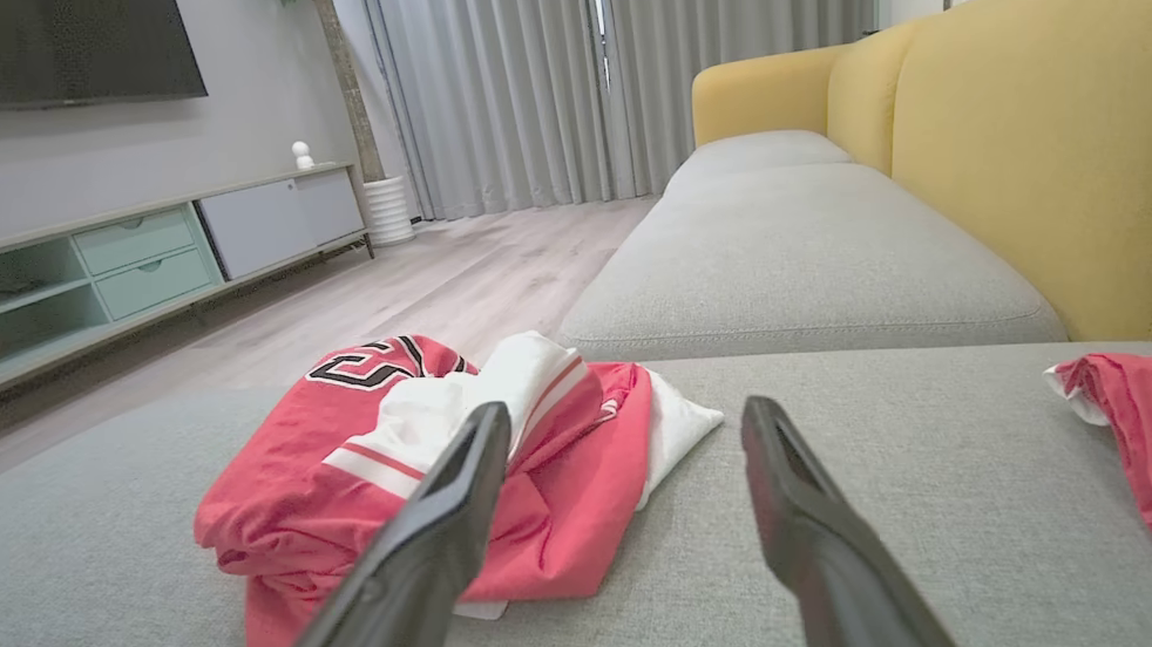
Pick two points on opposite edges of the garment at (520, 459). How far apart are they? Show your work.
True size ≈ 27.4 cm
Edges: (195, 531), (719, 416)
Apparent size = √((719 - 195)² + (531 - 416)²) = 536 px
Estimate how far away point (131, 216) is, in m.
1.873
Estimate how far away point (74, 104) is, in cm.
190.8
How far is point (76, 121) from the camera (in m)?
1.979
